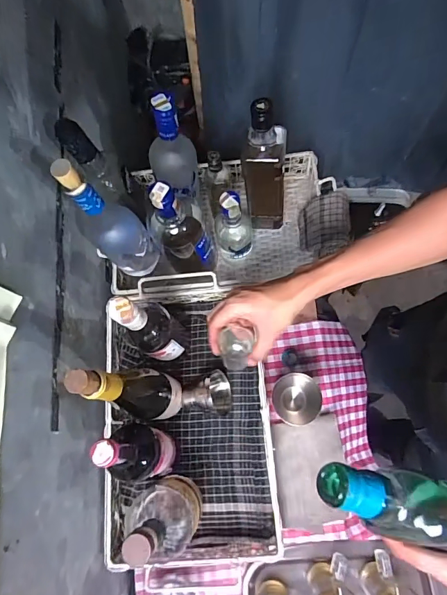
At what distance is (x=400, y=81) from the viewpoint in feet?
2.186

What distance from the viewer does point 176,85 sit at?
1025 millimetres

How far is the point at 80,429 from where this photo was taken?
1.836 ft

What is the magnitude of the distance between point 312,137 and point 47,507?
30.54 inches

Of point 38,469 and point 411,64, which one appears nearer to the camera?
point 38,469

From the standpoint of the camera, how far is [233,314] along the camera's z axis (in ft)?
1.654

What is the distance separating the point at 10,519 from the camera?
388 millimetres

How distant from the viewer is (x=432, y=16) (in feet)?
1.798

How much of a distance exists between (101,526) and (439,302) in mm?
609

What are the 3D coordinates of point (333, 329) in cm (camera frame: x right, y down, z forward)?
(20.2, 5.8, 72.5)

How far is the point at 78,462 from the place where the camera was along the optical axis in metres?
0.541

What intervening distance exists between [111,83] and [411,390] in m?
1.048

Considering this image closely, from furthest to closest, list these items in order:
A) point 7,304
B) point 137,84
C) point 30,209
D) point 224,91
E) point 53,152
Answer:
point 137,84
point 224,91
point 53,152
point 30,209
point 7,304

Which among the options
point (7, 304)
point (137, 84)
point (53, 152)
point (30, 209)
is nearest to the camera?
point (7, 304)

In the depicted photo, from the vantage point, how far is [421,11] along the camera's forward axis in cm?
54.2

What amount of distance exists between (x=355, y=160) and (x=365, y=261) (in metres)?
0.479

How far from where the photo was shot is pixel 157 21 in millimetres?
1065

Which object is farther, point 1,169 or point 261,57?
point 261,57

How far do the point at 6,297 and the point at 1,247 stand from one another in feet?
0.195

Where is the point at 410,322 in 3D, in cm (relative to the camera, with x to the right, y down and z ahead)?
(29.4, 3.9, 62.1)

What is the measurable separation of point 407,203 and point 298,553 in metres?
0.761

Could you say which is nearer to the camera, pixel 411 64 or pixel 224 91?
pixel 411 64

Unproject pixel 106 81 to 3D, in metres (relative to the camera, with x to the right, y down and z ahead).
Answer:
(-0.315, -0.582, 1.061)
